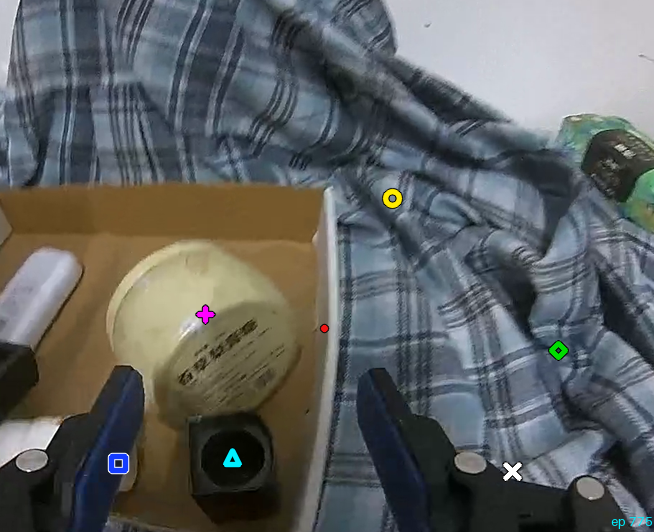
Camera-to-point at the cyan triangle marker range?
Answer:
139 mm
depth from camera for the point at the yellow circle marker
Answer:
267 mm
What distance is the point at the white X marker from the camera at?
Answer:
156 mm
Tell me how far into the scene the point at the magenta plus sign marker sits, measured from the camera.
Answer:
141 mm
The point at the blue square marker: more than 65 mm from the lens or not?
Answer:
yes
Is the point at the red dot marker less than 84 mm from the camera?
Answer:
no
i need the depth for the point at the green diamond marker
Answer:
215 mm
